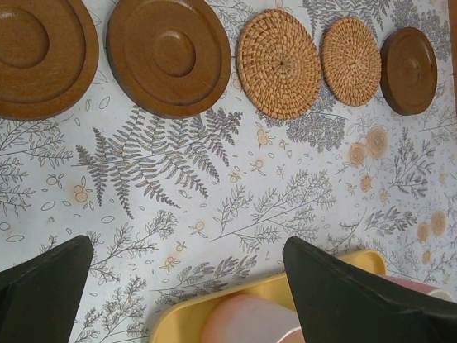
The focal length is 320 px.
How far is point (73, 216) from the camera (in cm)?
24.4
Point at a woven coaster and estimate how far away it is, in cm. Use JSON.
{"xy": [279, 69], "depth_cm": 31.9}
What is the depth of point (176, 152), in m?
0.280
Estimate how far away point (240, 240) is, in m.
0.313
